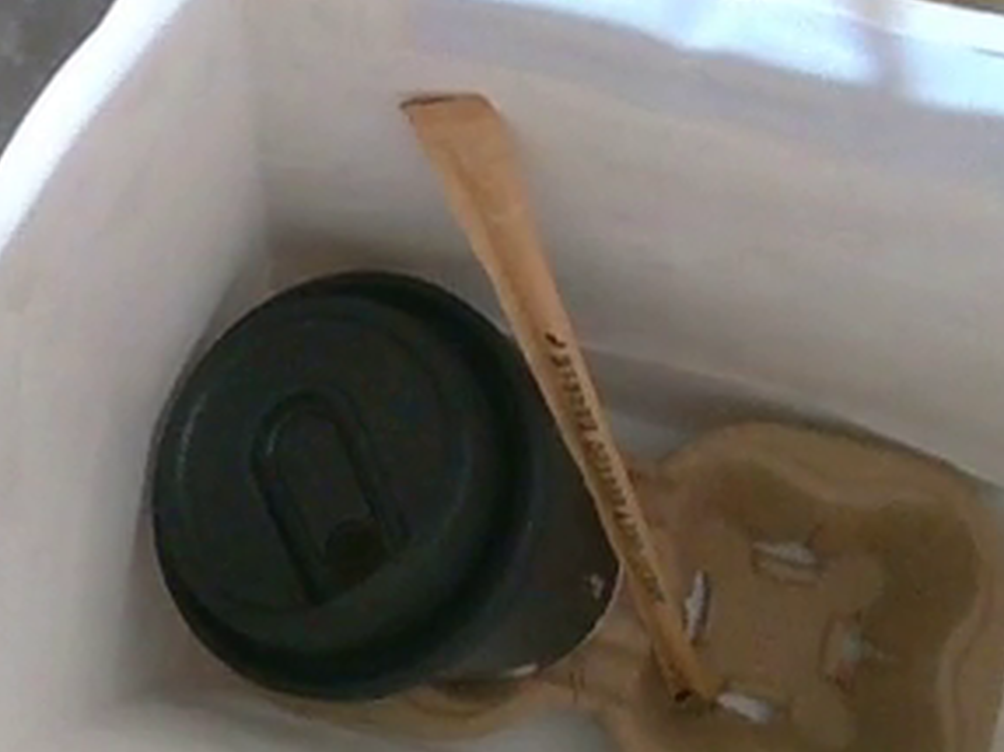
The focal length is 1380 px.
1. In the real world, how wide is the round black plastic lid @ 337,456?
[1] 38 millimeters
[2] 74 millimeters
[2] 74 millimeters
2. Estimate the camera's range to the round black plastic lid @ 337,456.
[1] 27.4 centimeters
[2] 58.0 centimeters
[1] 27.4 centimeters
